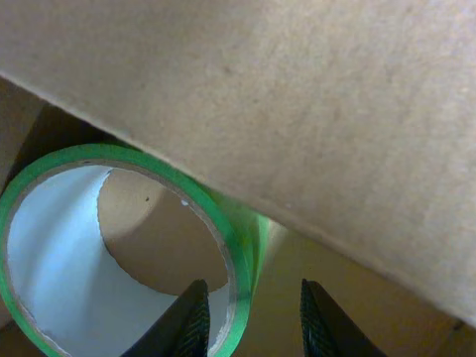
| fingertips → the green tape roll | 88 millimeters |
